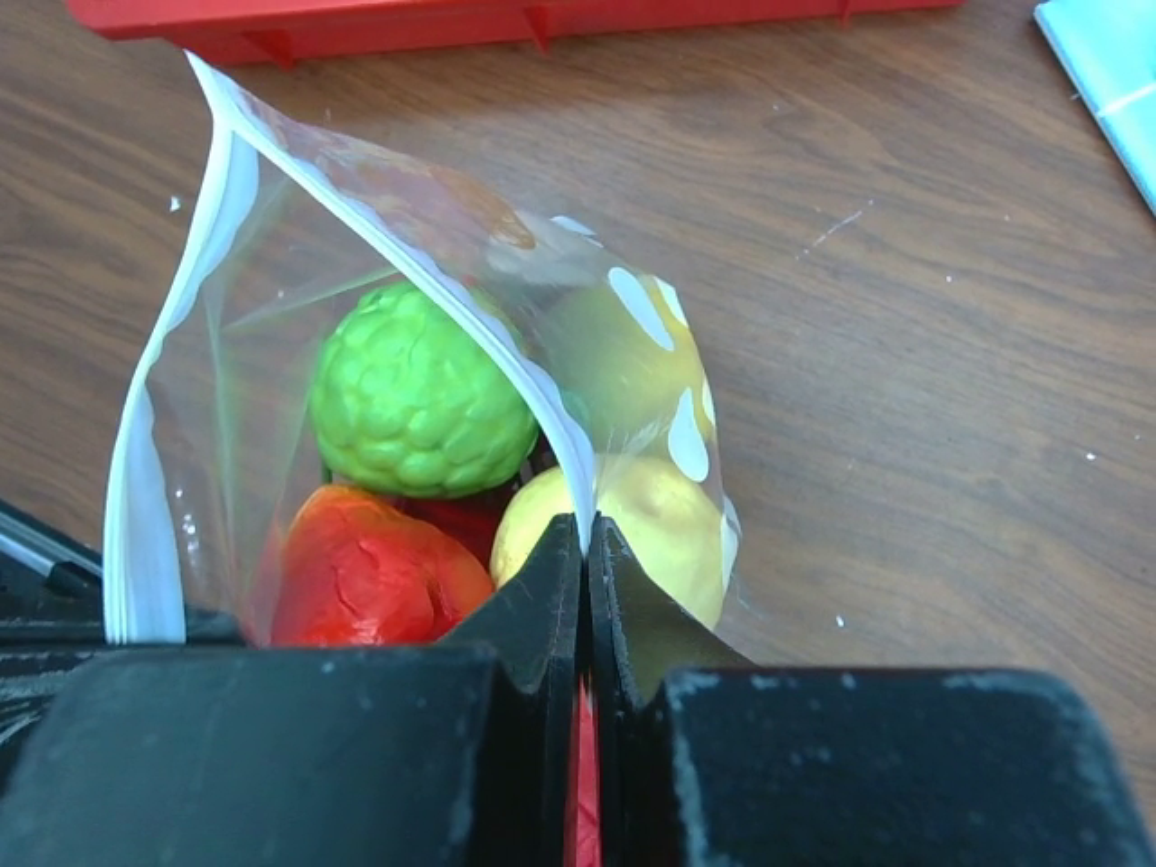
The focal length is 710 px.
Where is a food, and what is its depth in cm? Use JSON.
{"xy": [416, 416], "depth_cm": 21.2}
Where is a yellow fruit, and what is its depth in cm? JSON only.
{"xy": [669, 522], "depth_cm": 20.6}
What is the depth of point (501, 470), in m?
0.231
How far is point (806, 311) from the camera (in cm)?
35.1
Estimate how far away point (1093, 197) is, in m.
0.324
